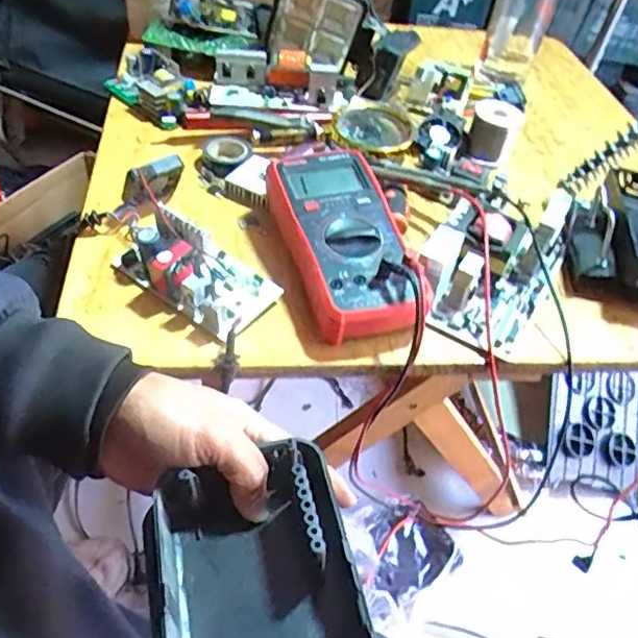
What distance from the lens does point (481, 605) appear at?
0.844 metres

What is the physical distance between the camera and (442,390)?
624 millimetres

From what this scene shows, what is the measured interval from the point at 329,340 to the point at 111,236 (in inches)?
8.25

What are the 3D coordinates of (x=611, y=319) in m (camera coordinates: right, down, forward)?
(0.255, 0.000, 0.516)

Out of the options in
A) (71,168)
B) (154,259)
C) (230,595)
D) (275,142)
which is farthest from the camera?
(71,168)

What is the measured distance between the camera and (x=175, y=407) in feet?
1.114

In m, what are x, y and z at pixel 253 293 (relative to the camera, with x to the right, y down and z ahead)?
(-0.051, -0.020, 0.465)

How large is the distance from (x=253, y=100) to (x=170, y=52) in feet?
0.410

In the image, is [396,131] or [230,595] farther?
[396,131]

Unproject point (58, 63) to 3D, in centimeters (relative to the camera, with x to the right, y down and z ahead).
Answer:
(-49.4, -48.7, 112.3)

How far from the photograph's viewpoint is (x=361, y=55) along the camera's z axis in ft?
2.261

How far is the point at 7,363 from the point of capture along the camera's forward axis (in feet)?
1.085

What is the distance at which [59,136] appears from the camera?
4.420ft

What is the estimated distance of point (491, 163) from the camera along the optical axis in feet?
2.071

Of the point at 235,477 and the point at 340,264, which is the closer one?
the point at 235,477

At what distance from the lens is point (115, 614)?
0.449m

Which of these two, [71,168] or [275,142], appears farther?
[71,168]

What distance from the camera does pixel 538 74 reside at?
0.787 meters

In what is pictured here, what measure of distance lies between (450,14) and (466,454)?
93.3cm

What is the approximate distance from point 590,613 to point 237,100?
0.838m

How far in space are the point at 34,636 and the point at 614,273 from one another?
52.1cm

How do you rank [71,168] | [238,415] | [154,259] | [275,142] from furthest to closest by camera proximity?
[71,168], [275,142], [154,259], [238,415]

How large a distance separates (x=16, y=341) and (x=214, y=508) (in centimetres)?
14.8
